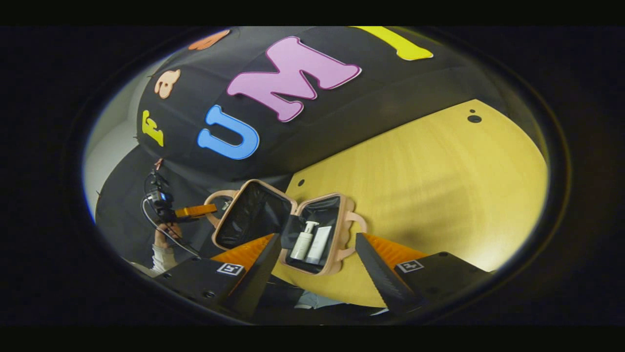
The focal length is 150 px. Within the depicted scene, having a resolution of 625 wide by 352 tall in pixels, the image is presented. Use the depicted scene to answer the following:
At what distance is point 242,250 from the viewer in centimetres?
10.7

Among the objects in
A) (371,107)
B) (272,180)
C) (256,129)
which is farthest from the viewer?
(272,180)

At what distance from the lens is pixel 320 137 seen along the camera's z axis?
1.931 feet

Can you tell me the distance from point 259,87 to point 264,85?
0.023 m

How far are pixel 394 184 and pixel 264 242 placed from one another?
0.400 meters

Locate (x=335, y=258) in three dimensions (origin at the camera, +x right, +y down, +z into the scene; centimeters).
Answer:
(5.8, 20.9, 33.9)

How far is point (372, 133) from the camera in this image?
53.2cm

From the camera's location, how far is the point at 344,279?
32.7 cm

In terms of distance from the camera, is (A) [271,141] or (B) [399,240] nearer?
(B) [399,240]

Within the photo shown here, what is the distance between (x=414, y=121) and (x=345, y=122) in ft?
0.967

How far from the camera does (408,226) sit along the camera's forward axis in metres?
0.295

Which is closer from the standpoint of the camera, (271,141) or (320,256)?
(320,256)

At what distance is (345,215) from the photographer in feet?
1.381

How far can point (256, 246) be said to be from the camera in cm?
11.8

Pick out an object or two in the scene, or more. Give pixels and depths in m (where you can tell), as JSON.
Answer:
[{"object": "pink suitcase", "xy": [336, 259], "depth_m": 0.341}, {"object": "yellow wooden table", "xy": [440, 186]}, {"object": "white pump bottle", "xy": [302, 242], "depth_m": 0.472}]

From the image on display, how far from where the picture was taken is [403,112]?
1.265 feet

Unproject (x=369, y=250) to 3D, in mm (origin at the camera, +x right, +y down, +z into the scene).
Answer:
(49, 61, 110)

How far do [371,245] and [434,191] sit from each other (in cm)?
31.9
